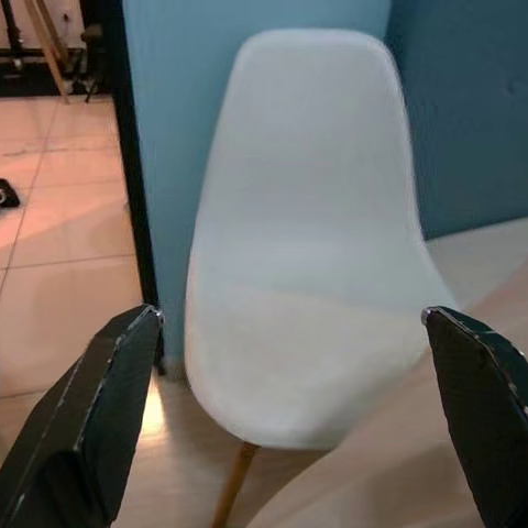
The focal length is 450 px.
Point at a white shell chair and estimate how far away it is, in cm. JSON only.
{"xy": [306, 275], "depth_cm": 75.4}
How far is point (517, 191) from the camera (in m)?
0.864
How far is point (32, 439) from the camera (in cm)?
6.8
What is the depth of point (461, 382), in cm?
9.4
